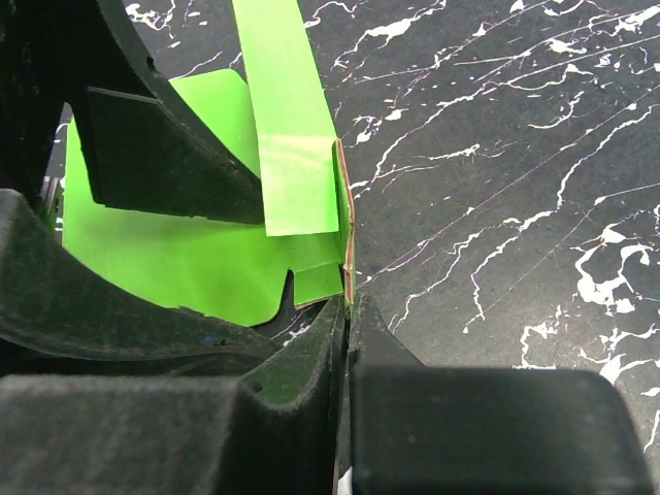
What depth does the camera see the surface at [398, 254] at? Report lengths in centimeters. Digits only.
20.4
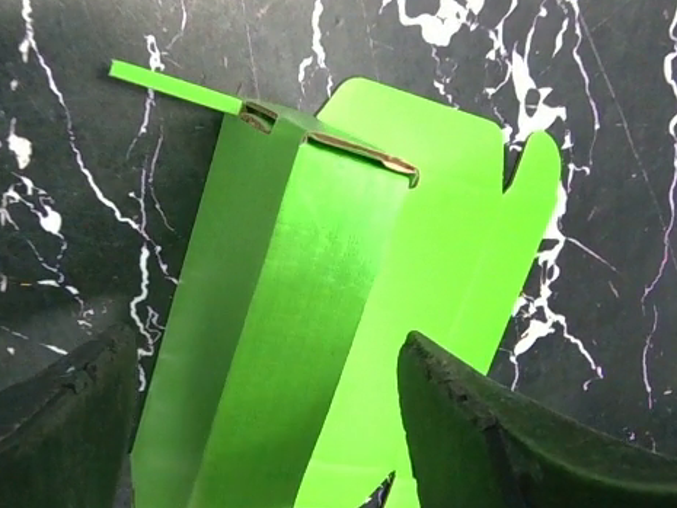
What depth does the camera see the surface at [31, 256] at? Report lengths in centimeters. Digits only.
17.7
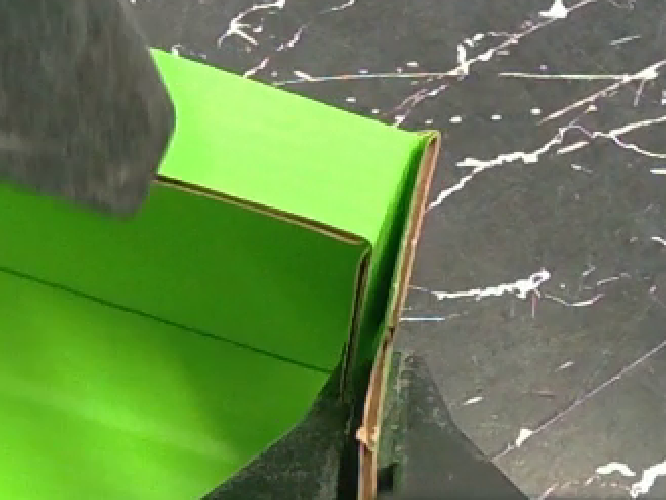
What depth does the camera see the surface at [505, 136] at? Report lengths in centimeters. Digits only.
21.5
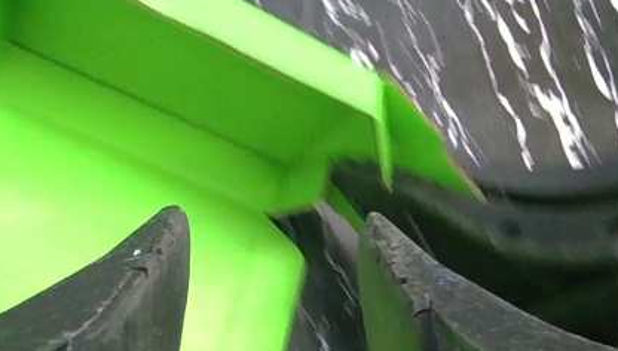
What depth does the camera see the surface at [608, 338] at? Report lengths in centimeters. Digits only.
17.0
